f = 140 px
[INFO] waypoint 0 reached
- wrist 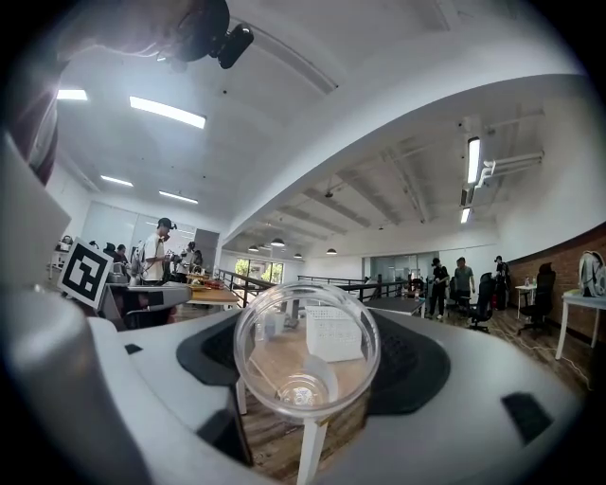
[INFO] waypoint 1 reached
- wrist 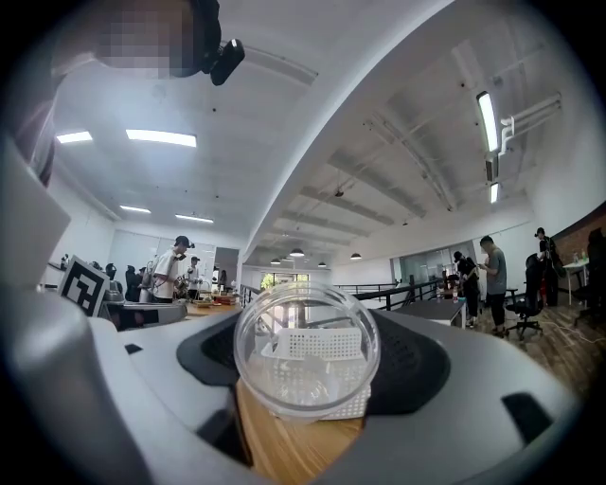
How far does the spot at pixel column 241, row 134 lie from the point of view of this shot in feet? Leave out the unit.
7.2
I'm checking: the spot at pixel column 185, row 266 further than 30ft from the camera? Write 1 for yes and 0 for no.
0
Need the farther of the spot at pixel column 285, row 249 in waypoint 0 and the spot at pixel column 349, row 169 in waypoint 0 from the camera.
spot at pixel column 285, row 249 in waypoint 0
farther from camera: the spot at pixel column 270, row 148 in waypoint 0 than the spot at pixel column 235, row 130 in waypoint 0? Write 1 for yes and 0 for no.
1
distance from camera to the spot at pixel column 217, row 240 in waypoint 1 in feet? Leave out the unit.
16.1
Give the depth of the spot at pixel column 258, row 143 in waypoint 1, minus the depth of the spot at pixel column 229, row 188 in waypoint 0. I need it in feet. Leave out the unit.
-6.3
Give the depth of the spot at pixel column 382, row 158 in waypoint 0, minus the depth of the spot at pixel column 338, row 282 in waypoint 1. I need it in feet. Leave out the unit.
-16.9
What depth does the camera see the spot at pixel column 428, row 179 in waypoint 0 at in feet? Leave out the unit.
9.0
